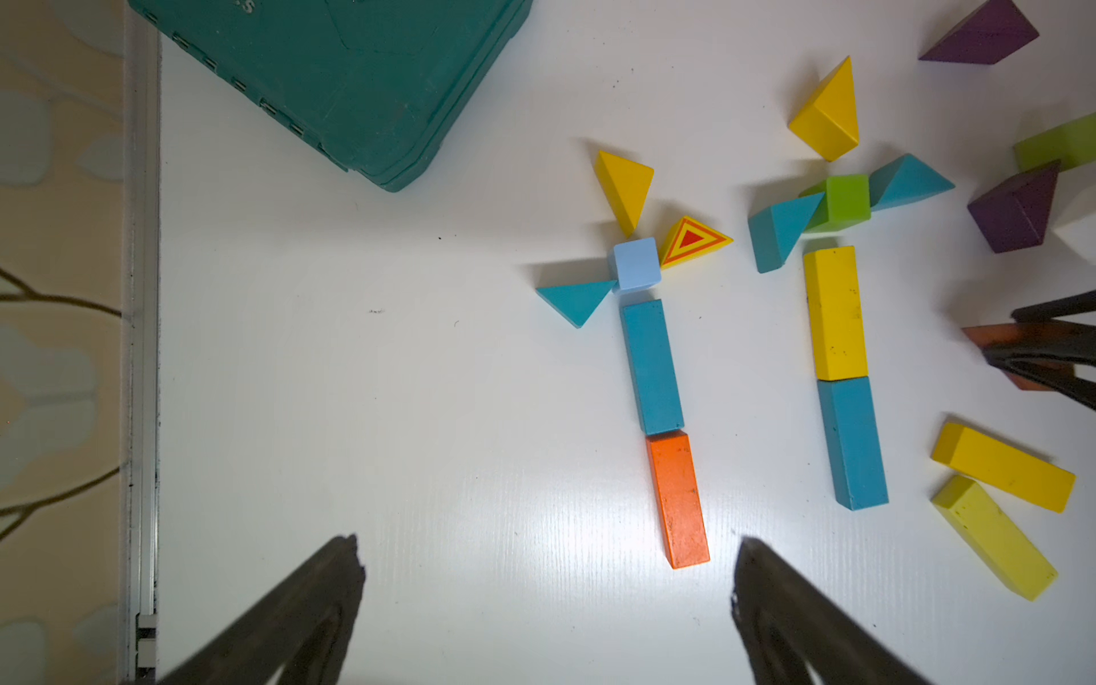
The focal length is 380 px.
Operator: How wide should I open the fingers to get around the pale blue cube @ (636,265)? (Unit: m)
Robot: about 0.033 metres
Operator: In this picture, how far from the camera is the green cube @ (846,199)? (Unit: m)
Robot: about 0.265 metres
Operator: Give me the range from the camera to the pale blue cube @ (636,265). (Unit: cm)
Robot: about 26.4 centimetres
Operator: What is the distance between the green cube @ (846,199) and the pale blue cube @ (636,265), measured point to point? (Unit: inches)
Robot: about 6.0 inches
